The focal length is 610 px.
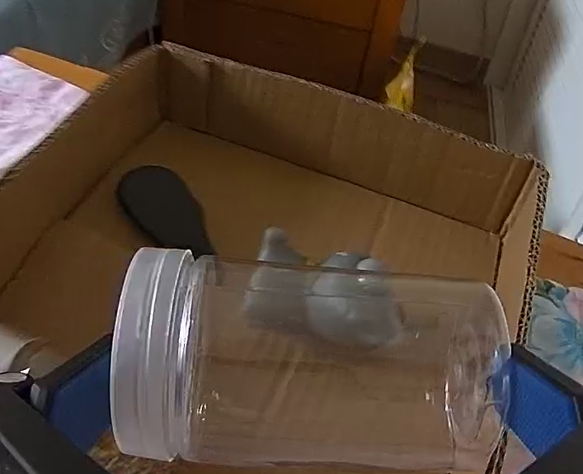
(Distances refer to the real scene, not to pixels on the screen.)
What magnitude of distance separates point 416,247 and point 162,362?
0.870 feet

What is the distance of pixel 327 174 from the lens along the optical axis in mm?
391

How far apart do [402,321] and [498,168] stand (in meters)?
0.245

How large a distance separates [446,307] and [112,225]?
0.822 feet

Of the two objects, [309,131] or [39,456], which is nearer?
[39,456]

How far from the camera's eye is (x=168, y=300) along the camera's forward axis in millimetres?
119

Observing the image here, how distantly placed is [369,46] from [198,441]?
1099 millimetres

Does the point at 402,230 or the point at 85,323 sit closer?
the point at 85,323

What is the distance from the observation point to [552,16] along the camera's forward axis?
119.0 centimetres

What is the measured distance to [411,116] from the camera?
34.3cm

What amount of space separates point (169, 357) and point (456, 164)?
0.273 metres

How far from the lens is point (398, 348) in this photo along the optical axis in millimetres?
122

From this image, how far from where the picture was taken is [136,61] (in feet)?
1.151

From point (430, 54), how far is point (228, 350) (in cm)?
152.2

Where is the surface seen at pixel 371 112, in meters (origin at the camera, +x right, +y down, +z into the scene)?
(0.046, -0.072, 0.350)

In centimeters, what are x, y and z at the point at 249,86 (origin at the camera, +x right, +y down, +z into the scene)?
(-2.6, -9.1, 36.7)

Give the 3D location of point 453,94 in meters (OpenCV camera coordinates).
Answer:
(0.411, -0.358, 1.495)

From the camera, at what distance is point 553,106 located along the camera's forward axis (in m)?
1.086

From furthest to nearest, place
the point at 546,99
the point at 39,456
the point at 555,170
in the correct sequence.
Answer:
1. the point at 546,99
2. the point at 555,170
3. the point at 39,456

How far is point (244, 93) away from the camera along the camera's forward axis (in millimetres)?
372

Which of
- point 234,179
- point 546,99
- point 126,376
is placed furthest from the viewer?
point 546,99

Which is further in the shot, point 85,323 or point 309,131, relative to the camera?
point 309,131

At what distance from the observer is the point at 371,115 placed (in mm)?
351
